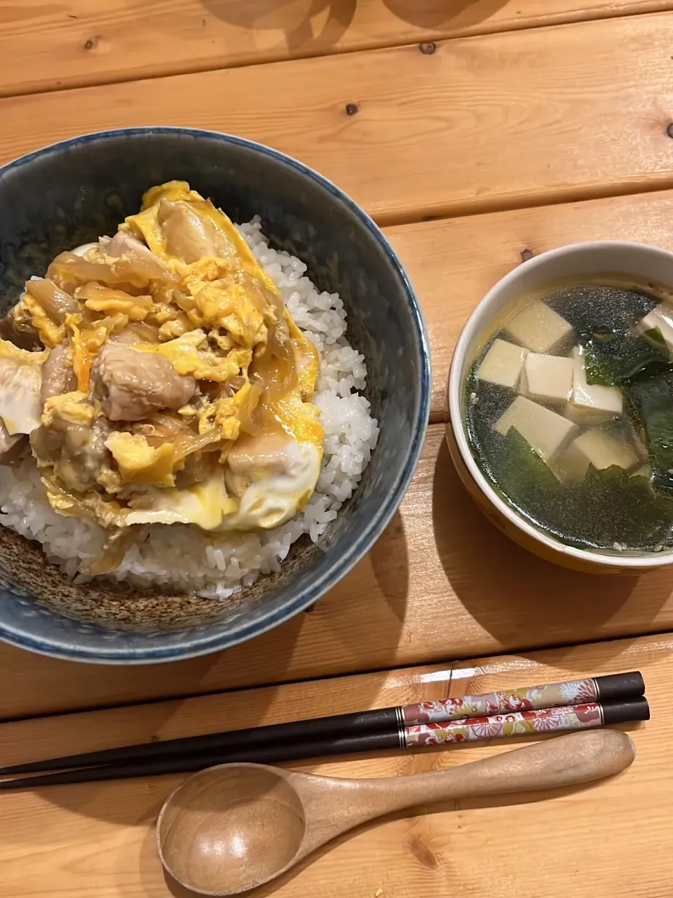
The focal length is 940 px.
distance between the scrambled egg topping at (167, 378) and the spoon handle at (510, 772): 16.8 centimetres
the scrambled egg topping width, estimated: 9.9 centimetres
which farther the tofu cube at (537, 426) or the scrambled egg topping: The tofu cube
